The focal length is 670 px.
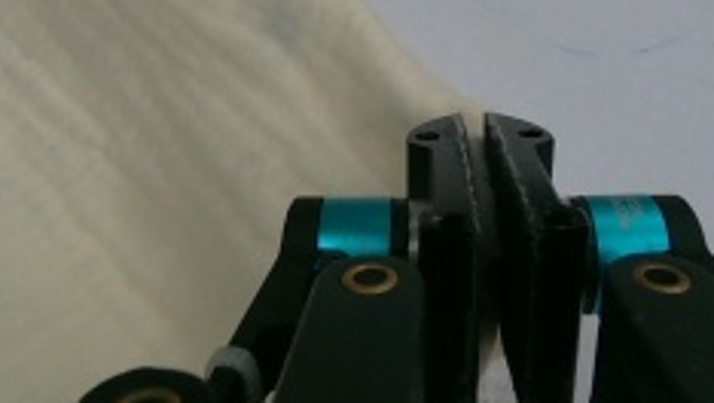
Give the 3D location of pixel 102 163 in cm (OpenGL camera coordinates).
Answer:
(-5.6, 0.9, -15.0)

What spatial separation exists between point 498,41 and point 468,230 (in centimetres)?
11.3

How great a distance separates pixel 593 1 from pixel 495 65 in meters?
0.04

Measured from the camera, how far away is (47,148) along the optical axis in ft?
0.51

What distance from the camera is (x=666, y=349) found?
5.9 cm

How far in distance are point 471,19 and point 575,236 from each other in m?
0.12

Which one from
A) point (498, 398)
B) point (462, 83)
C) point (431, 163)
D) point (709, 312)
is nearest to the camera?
point (709, 312)

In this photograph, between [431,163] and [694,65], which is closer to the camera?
[431,163]

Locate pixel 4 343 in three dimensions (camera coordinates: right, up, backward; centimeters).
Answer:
(-6.9, -2.8, -13.8)

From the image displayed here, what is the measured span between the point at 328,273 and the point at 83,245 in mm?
88

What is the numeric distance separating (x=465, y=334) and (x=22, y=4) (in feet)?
0.51

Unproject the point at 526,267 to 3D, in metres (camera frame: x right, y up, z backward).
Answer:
(0.020, -0.008, -0.079)

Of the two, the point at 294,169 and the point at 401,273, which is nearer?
the point at 401,273

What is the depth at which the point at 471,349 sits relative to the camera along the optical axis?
0.269 ft

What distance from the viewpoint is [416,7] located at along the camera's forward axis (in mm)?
183

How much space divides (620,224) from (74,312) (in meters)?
0.11

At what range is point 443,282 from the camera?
0.08 metres

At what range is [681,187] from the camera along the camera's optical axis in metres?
0.15

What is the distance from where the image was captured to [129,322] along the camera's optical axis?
12.6 cm

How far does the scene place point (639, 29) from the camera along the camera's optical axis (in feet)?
0.59

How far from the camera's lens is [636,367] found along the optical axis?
0.205 feet

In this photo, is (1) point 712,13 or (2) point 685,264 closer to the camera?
(2) point 685,264

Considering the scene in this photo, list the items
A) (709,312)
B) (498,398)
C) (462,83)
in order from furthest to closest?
(462,83), (498,398), (709,312)
